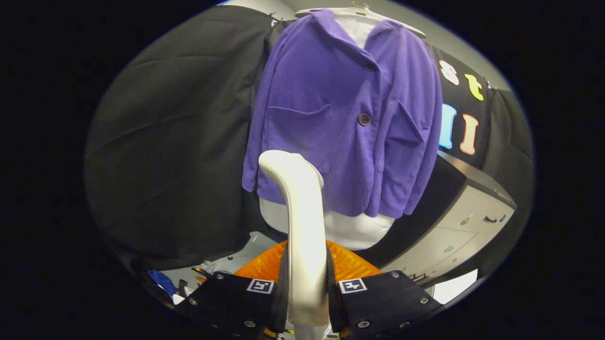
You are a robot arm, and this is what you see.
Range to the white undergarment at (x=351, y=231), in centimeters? 27.9 cm
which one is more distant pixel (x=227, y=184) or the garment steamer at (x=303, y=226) Pixel (x=227, y=184)
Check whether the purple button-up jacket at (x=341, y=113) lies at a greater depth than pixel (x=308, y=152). Nope
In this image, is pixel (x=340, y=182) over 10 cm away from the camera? Yep
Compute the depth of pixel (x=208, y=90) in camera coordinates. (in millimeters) 500 mm
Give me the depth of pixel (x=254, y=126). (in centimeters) 27.7 cm
